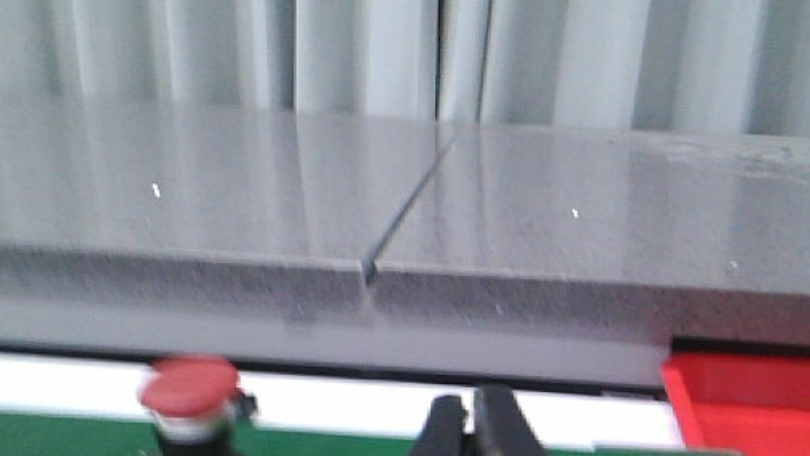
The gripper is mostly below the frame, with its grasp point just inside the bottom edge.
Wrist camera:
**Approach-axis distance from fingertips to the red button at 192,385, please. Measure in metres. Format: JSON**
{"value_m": 0.152}

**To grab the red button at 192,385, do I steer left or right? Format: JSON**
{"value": "left"}

